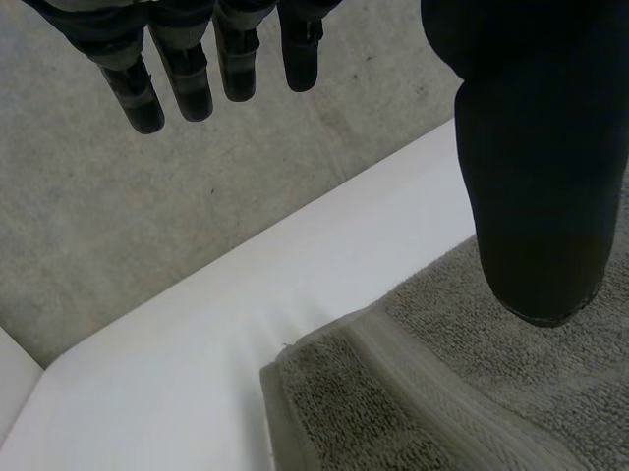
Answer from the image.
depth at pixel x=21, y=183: 52.7 centimeters.
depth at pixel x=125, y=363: 48.8 centimeters.
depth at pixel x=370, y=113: 68.5 centimeters.
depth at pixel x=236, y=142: 61.5 centimeters.
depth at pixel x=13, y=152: 51.6 centimeters.
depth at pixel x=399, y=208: 53.1 centimeters.
